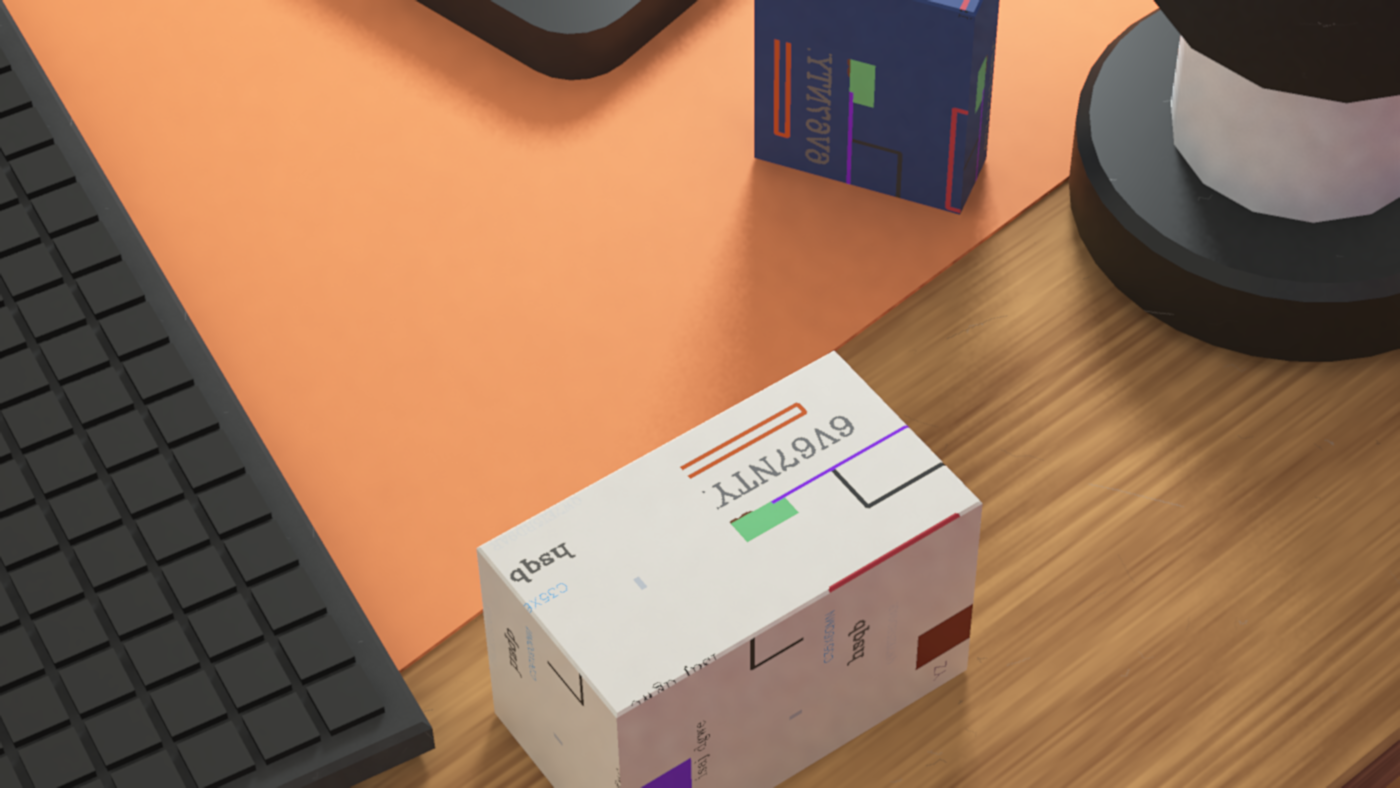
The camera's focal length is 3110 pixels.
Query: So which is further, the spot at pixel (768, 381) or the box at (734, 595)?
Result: The spot at pixel (768, 381).
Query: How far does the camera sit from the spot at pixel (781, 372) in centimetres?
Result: 93.7cm.
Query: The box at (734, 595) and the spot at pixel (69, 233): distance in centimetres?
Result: 27.9cm.
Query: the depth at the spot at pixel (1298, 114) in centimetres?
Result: 89.5cm.
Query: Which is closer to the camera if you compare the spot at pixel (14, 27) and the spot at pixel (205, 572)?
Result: The spot at pixel (205, 572).
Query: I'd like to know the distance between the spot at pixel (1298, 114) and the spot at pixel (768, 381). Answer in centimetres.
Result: 17.5cm.
